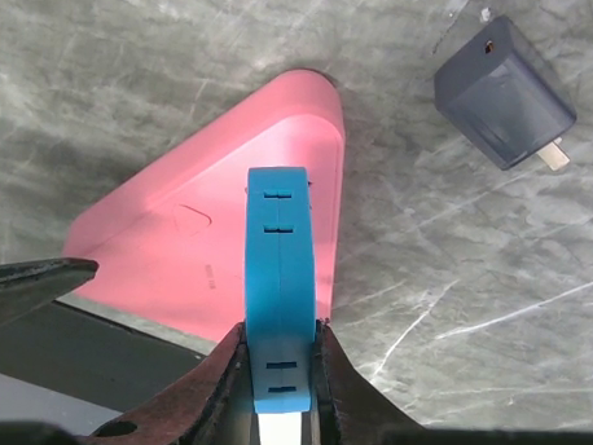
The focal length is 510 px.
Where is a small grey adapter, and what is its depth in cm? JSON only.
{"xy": [500, 93], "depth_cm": 15.0}
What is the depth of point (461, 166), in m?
0.20
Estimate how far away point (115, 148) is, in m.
0.22
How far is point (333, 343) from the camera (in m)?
0.12
